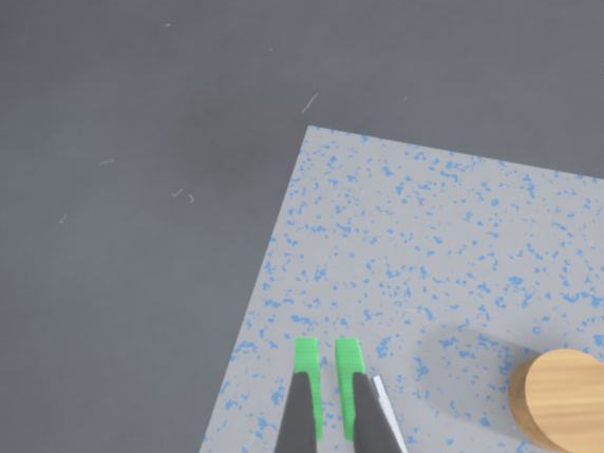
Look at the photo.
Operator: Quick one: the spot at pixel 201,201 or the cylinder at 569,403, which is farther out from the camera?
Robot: The spot at pixel 201,201 sits farther back.
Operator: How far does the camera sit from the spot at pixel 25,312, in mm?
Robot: Maybe 258 millimetres.
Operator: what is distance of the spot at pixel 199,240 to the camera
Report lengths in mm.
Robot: Estimated at 272 millimetres.
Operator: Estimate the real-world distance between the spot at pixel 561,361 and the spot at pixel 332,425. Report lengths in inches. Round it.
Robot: roughly 5 inches
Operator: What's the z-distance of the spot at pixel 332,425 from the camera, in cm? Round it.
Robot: 22 centimetres or so.
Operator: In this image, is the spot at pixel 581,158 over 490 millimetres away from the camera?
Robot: Nope
